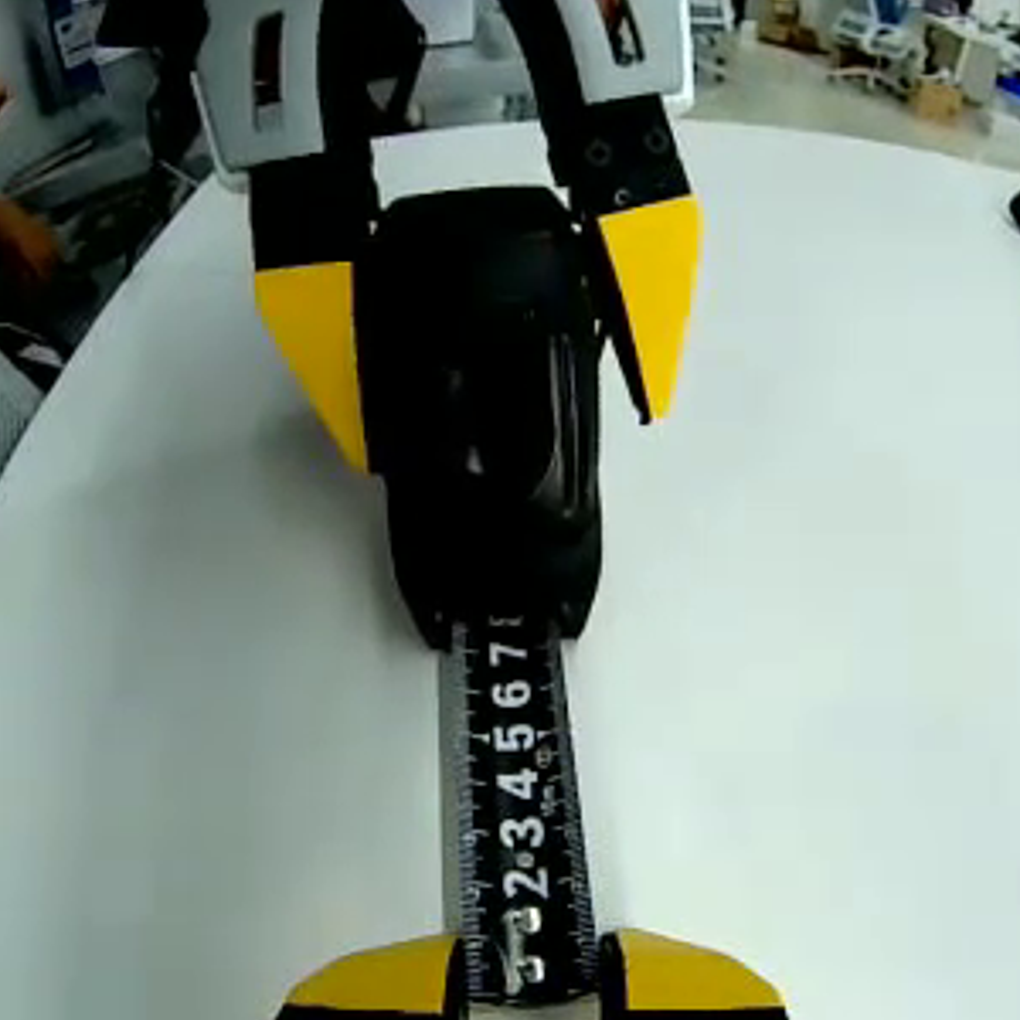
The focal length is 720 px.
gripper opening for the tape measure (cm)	2
